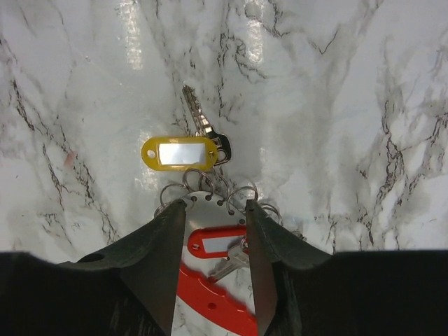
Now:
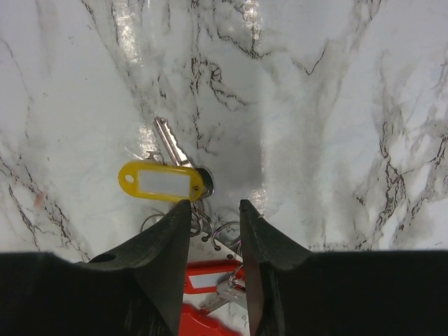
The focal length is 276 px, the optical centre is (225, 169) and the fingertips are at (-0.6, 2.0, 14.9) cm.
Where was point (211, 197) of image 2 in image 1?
[228, 164]
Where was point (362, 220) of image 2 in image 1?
[364, 194]
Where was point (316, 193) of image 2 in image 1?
[324, 164]
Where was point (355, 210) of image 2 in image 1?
[358, 183]
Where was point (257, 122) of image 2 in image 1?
[274, 95]
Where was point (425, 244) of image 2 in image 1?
[421, 220]
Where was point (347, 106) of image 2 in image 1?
[354, 84]
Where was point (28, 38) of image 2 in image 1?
[79, 8]
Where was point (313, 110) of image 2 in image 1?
[324, 87]
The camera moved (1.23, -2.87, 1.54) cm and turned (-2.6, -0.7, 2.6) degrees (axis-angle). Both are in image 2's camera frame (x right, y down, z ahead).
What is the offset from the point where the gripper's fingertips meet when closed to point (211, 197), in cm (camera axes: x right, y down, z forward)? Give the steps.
In image 1: (228, 164)
Lens distortion: small
Corrected for the turn = (228, 164) rotated by (2.6, 0.7, -2.6) degrees = (231, 151)
Shift in y = 151 - 197 = -46 px
Pixels from centre = 151 - 169 = -18 px
Depth = (focal length * move down - pixels from centre * move ahead) / shift = (276 * (-2.87) - (-18) * 1.54) / (-46) = (-792.12 - (-27.72)) / (-46) = -764.4 / (-46) = 16.6 cm
Right of the camera = (x - centre x) * depth / focal length = (211 - 225) * 16.6 / 276 = -0.8 cm
Down from the camera = (y - centre y) * depth / focal length = (197 - 169) * 16.6 / 276 = 1.7 cm
From the fingertips = (right, down, depth) - fingertips = (-0.8, 1.7, 16.6) - (-0.6, 2.0, 14.9) = (-0.2, -0.3, 1.7) cm
Between the fingers? maybe
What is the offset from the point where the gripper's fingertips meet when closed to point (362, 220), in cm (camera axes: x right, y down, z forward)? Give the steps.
In image 1: (364, 194)
Lens distortion: small
Corrected for the turn = (364, 194) rotated by (2.6, 0.7, -2.6) degrees = (369, 175)
Shift in y = 175 - 220 = -45 px
Pixels from centre = 175 - 169 = 6 px
Depth = (focal length * move down - pixels from centre * move ahead) / shift = (276 * (-2.87) - 6 * 1.54) / (-45) = (-792.12 - 9.24) / (-45) = -801.36 / (-45) = 17.8 cm
Right of the camera = (x - centre x) * depth / focal length = (362 - 225) * 17.8 / 276 = 8.8 cm
Down from the camera = (y - centre y) * depth / focal length = (220 - 169) * 17.8 / 276 = 3.3 cm
From the fingertips = (right, down, depth) - fingertips = (8.8, 3.3, 17.8) - (-0.6, 2.0, 14.9) = (9.4, 1.3, 2.9) cm
Between the fingers? no
